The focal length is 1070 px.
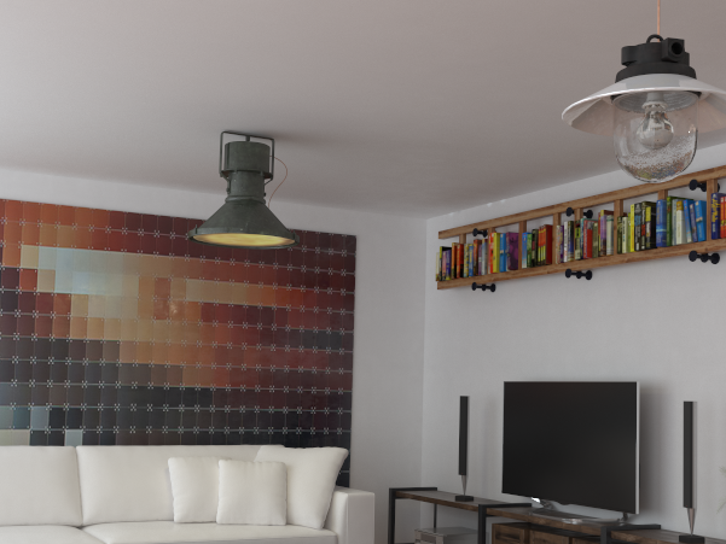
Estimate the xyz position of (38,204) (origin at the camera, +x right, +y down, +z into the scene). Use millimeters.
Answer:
(-2048, -424, 6803)

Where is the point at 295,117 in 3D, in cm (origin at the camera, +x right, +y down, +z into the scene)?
(-33, -75, 527)

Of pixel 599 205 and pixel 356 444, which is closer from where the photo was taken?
pixel 599 205

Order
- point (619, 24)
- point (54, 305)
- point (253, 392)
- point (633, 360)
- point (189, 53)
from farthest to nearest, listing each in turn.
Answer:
1. point (253, 392)
2. point (54, 305)
3. point (633, 360)
4. point (189, 53)
5. point (619, 24)

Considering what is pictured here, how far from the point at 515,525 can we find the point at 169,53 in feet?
11.8

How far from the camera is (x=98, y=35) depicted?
414 centimetres

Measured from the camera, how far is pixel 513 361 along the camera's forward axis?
7.00 m

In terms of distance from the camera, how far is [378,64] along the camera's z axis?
14.4 feet

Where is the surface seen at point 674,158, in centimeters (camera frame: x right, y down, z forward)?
(61, -22, 210)

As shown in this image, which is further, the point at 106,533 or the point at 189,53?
the point at 106,533

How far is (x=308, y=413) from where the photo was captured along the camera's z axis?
7533mm

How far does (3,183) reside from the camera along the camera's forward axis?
672 cm

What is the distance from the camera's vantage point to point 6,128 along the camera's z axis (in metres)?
5.66

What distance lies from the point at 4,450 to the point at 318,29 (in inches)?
128

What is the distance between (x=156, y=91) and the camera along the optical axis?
16.0 feet

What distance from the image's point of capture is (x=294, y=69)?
449 cm

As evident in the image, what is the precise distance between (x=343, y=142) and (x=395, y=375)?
2608mm

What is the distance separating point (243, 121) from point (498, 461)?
3028 millimetres

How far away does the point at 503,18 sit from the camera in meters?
3.83

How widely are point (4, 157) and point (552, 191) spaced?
334cm

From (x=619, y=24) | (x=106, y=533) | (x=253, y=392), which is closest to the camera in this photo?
(x=619, y=24)

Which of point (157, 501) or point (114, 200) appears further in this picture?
point (114, 200)

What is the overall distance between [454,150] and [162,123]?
1.57 meters
